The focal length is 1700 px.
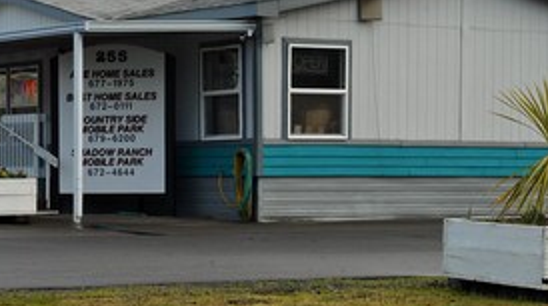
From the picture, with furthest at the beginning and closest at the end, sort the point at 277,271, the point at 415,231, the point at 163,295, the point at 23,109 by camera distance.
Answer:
the point at 23,109 > the point at 415,231 > the point at 277,271 > the point at 163,295

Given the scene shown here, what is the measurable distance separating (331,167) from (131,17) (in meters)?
4.76

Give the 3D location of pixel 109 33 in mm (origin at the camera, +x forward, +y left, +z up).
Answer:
(26147, 2544, 1853)

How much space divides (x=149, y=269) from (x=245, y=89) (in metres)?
9.18

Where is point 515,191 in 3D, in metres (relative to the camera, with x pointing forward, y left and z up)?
(15.73, -2.20, -0.35)

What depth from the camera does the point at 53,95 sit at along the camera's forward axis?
30.6 m

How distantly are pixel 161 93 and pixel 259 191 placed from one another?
2573 millimetres

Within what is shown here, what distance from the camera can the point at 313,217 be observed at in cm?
2739

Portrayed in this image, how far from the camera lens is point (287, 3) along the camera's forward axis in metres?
26.8

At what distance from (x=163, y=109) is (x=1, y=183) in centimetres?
364

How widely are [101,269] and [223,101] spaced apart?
10.0 meters

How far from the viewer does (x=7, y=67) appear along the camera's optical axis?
32195 mm

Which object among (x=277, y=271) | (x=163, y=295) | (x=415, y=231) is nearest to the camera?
(x=163, y=295)

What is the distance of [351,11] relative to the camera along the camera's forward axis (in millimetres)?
27906

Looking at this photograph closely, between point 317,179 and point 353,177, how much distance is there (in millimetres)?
735

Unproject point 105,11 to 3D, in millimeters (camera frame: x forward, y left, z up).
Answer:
(31918, 3182, 2677)

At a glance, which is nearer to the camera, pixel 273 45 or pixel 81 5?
pixel 273 45

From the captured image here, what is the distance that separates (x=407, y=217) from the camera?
28.7 metres

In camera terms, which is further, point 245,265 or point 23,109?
point 23,109

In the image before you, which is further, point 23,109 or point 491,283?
point 23,109

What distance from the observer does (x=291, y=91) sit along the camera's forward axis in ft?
89.6

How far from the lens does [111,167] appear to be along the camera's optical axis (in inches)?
1101

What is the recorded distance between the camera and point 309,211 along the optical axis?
27355 millimetres
